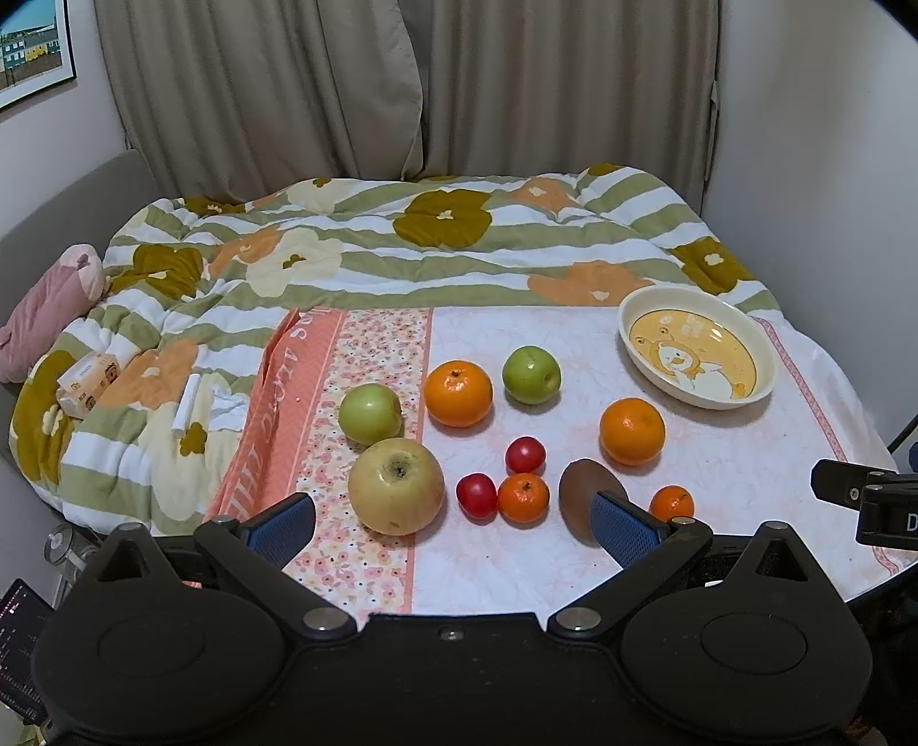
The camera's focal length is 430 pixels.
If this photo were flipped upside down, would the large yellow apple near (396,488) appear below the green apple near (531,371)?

No.

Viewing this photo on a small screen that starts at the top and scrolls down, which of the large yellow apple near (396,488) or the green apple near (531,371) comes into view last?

The large yellow apple.

